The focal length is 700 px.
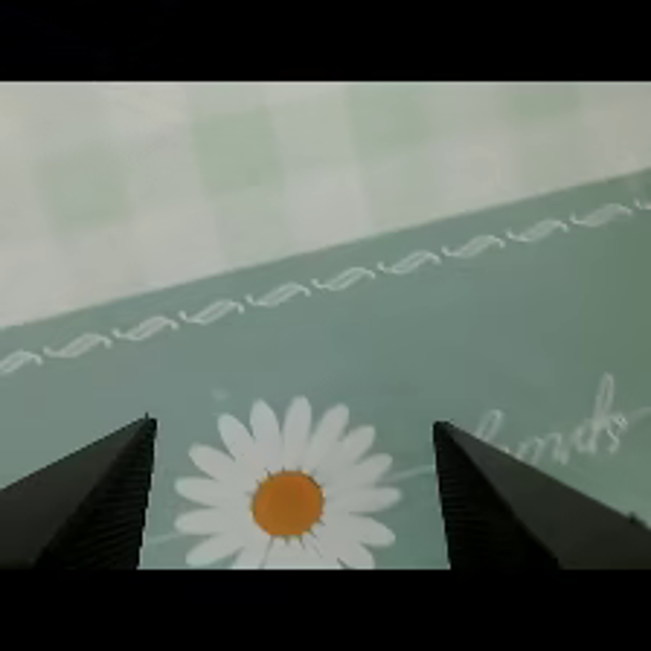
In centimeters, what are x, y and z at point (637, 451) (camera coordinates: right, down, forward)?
(18.5, 6.4, 38.7)

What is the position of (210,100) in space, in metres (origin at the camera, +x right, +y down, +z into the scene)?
(-0.046, -0.117, 0.344)

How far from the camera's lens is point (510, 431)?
37.7 cm

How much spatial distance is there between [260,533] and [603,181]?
26.0cm

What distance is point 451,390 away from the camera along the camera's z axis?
372mm

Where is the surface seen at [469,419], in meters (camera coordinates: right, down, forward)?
(0.089, 0.045, 0.375)

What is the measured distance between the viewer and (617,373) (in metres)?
0.38

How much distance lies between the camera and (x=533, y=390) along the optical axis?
0.38m

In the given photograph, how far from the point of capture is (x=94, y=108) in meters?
0.34

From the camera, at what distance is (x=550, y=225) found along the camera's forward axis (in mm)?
369

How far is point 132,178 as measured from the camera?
345 mm

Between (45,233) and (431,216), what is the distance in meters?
0.20

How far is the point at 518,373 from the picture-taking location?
1.231ft

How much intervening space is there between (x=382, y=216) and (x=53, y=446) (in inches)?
8.04

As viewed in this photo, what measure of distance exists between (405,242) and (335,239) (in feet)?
0.12

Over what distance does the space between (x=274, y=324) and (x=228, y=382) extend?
38 mm

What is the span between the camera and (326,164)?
0.35 metres

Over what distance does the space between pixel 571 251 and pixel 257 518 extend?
21.9 cm
